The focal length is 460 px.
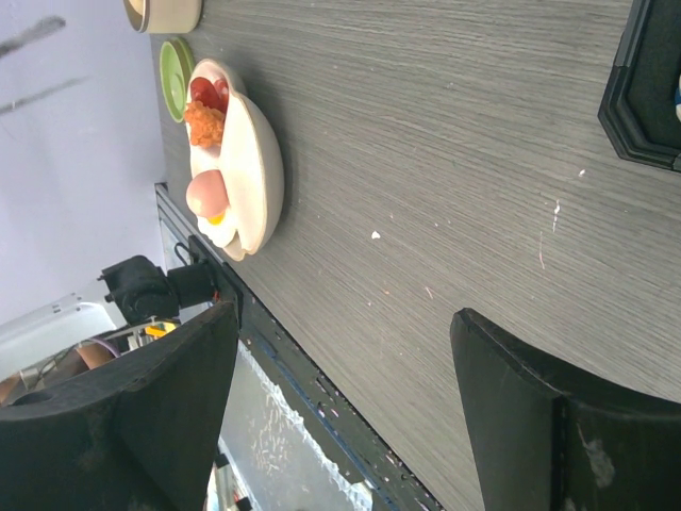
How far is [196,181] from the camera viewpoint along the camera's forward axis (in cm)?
51.3

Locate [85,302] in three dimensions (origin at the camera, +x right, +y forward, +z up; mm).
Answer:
(-334, 609, -62)

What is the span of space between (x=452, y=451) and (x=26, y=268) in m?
0.85

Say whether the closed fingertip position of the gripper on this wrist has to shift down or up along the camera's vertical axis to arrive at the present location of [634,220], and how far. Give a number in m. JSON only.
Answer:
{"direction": "up", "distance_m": 0.035}

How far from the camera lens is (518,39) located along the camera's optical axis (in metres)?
0.22

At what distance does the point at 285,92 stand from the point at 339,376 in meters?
0.28

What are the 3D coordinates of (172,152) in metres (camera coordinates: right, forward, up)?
(-0.279, 0.774, 0.171)

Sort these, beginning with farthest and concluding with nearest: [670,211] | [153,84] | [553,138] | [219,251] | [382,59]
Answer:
[153,84] → [219,251] → [382,59] → [553,138] → [670,211]

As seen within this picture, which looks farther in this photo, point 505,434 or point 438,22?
point 438,22

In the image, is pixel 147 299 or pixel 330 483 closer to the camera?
pixel 330 483

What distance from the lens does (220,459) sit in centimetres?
98.3

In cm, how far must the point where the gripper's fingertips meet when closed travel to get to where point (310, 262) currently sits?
31.3

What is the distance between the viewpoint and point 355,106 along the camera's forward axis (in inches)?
13.50

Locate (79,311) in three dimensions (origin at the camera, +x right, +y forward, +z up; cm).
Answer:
(-33.9, 60.1, -7.3)

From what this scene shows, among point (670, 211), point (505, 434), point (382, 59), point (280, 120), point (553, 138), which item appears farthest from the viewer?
point (280, 120)

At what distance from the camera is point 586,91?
20.3 cm

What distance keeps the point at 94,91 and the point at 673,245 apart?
0.87m

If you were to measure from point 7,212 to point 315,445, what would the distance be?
2.194 feet

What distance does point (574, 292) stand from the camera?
0.23 meters

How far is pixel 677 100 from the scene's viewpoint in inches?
5.04

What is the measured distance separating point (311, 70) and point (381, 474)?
375 mm

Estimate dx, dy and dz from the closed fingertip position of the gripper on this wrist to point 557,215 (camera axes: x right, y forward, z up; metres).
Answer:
(0.108, 0.079, 0.040)

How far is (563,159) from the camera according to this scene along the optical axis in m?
0.22

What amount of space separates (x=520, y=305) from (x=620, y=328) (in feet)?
0.18

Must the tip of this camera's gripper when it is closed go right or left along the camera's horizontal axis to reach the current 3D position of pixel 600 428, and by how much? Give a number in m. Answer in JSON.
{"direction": "right", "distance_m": 0.034}

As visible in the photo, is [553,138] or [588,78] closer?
[588,78]

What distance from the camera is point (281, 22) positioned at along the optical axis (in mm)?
402
